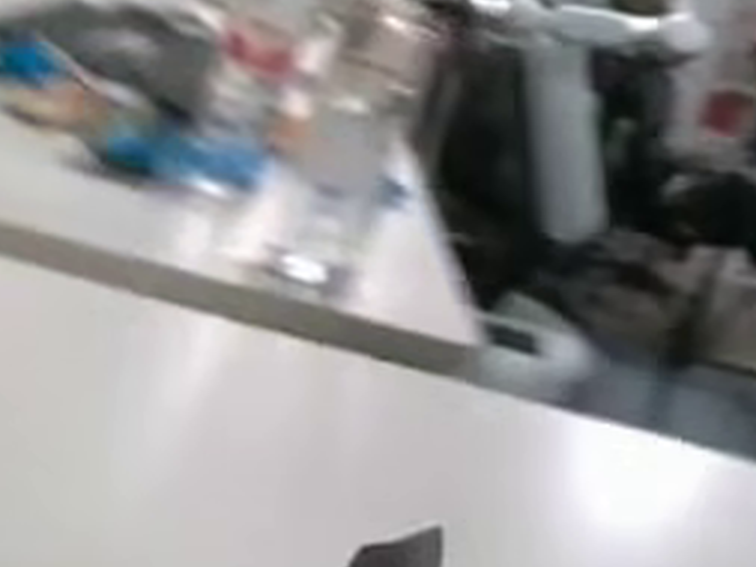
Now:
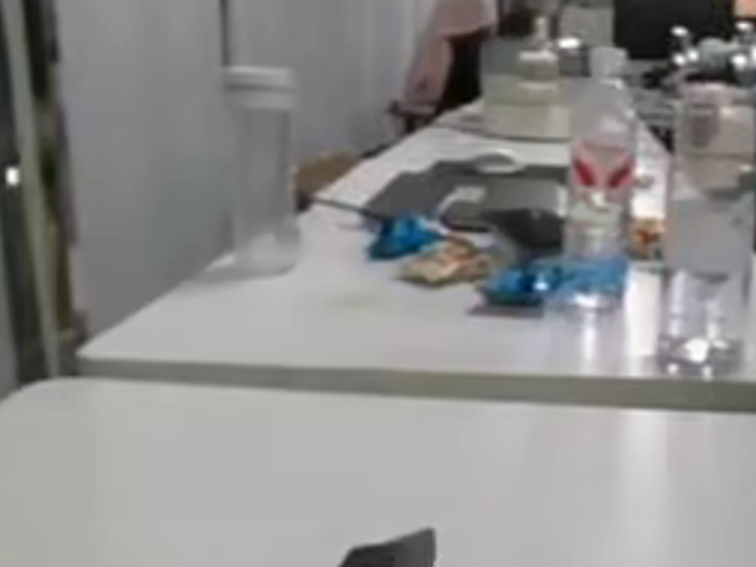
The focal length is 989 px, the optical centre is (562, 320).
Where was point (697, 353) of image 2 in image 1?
[303, 271]
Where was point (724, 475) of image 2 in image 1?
[263, 402]
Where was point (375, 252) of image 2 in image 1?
out of view
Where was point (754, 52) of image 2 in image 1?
out of view
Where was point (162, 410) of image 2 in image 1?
out of view
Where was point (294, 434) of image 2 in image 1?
out of view
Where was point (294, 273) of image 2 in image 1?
out of view
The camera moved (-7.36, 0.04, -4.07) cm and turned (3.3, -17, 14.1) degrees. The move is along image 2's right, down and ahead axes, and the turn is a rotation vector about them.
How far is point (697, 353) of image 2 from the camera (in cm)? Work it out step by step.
Same point in image 1: (303, 271)
Lens distortion: small
Without the rotation = (303, 271) rotated by (-3.3, 17, -14.1) degrees = (602, 356)
Shift in x = 602 − 697 = -95 px
Pixels from centre = 602 − 562 = 40 px
Depth = (focal length × move right − pixels from centre × move ahead) ÷ shift = (989 × (-7.36) − 40 × (-4.07)) ÷ (-95) = (-7279.04 − (-162.8)) ÷ (-95) = -7116.24 ÷ (-95) = 74.9 cm
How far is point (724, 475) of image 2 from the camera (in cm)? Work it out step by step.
Same point in image 1: (263, 402)
Lens distortion: small
Without the rotation = (263, 402) rotated by (-3.3, 17, -14.1) degrees = (596, 488)
Shift in x = 596 − 724 = -128 px
Pixels from centre = 596 − 562 = 34 px
Depth = (focal length × move right − pixels from centre × move ahead) ÷ shift = (989 × (-7.36) − 34 × (-4.07)) ÷ (-128) = (-7279.04 − (-138.38)) ÷ (-128) = -7140.66 ÷ (-128) = 55.8 cm
